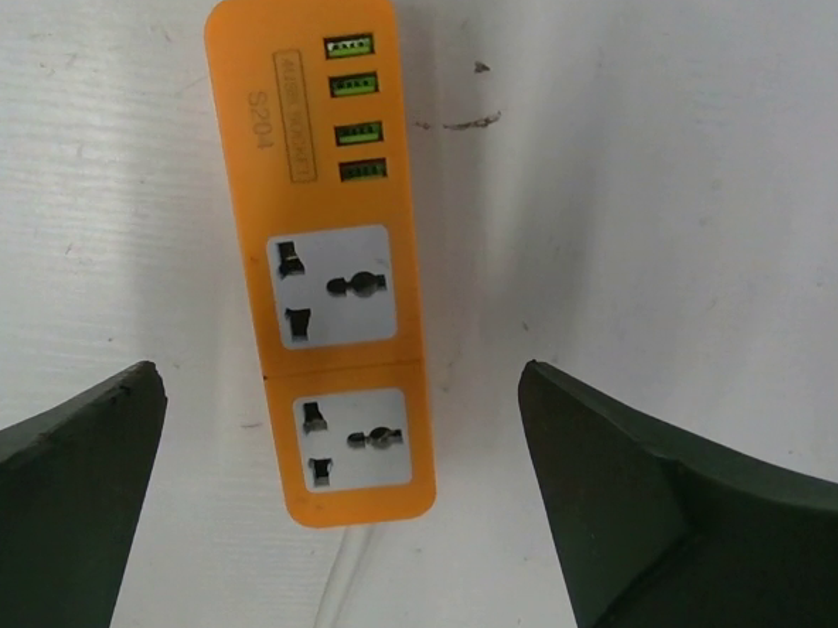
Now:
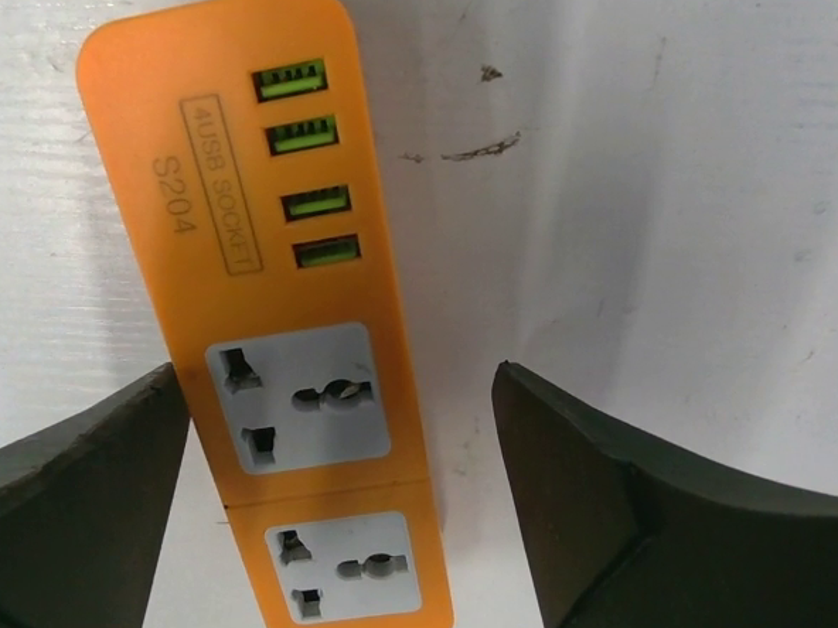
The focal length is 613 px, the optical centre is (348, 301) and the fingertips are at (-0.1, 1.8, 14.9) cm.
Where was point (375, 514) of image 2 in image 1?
[380, 389]
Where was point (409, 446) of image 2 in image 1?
[410, 330]
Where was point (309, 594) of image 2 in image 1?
[321, 464]
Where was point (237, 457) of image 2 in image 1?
[279, 333]
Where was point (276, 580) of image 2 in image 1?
[297, 448]
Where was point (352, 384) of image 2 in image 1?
[372, 276]
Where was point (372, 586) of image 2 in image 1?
[373, 457]
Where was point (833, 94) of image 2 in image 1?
[721, 101]
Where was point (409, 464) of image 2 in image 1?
[410, 346]
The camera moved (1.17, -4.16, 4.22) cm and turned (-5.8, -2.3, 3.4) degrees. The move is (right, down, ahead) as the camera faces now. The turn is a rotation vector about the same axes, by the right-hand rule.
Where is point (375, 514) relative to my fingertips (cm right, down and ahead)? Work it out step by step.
Same point in image 1: (380, 389)
Lens distortion: small
Without the rotation = (380, 389) rotated by (5.8, 2.3, -3.4) degrees = (408, 324)
Disparity in y = 324 − 514 = -190 px
Pixels from centre = 324 − 301 = 23 px
Depth = (focal length × move down − pixels from centre × move ahead) / disparity = (613 × (-4.16) − 23 × 4.22) / (-190) = (-2550.08 − 97.06) / (-190) = -2647.14 / (-190) = 13.9 cm
Right of the camera = (x − centre x) × depth / focal length = (375 − 348) × 13.9 / 613 = 0.6 cm
Down from the camera = (y − centre y) × depth / focal length = (514 − 301) × 13.9 / 613 = 4.8 cm
From the fingertips = (right, down, depth) − fingertips = (0.6, 4.8, 13.9) − (-0.1, 1.8, 14.9) = (0.7, 3.0, -1.0) cm
Would the fingertips close on that exact spot? maybe
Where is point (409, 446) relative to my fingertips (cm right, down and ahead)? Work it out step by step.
Same point in image 1: (410, 330)
Lens distortion: small
Without the rotation = (410, 330) rotated by (5.8, 2.3, -3.4) degrees = (435, 263)
Disparity in y = 263 − 446 = -183 px
Pixels from centre = 263 − 301 = -38 px
Depth = (focal length × move down − pixels from centre × move ahead) / disparity = (613 × (-4.16) − (-38) × 4.22) / (-183) = (-2550.08 − (-160.36)) / (-183) = -2389.72 / (-183) = 13.1 cm
Right of the camera = (x − centre x) × depth / focal length = (409 − 348) × 13.1 / 613 = 1.3 cm
Down from the camera = (y − centre y) × depth / focal length = (446 − 301) × 13.1 / 613 = 3.1 cm
From the fingertips = (right, down, depth) − fingertips = (1.3, 3.1, 13.1) − (-0.1, 1.8, 14.9) = (1.4, 1.3, -1.8) cm
Would the fingertips close on that exact spot? yes
